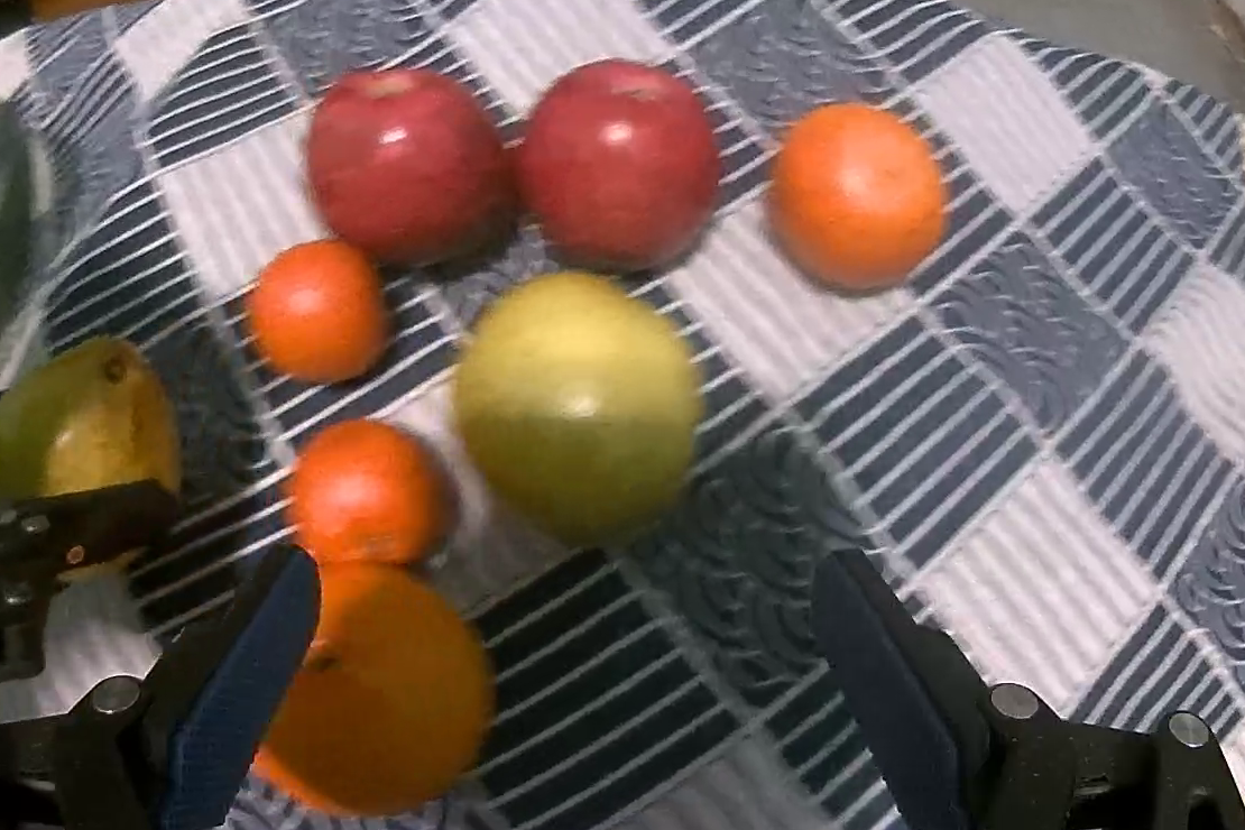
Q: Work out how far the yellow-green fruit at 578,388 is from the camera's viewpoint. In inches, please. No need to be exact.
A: 6 in
